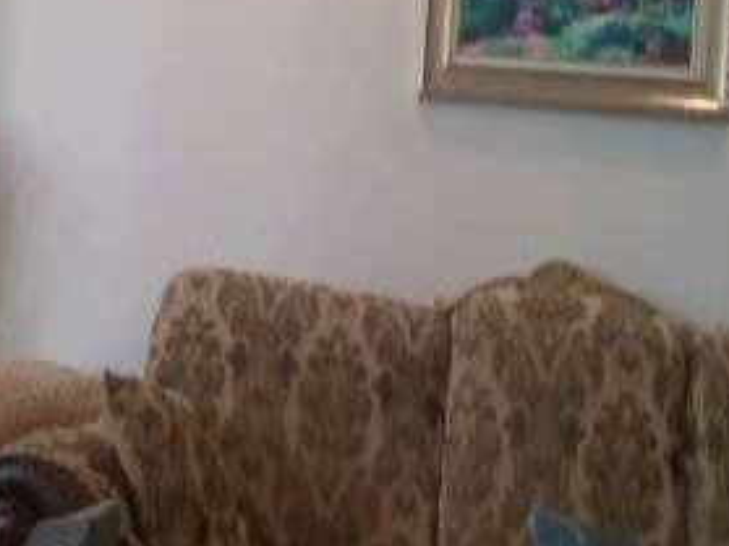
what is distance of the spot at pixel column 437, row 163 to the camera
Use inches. Approximately 91.5 in
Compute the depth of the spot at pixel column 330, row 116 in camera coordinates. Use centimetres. Approximately 235.4 cm
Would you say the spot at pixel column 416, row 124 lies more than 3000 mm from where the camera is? No
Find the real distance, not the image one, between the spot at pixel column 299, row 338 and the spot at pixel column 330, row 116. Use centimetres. Approximately 54.9 cm
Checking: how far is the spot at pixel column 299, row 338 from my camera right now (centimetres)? Approximately 203.9 cm
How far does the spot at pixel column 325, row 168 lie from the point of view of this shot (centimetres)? Approximately 235.1 cm
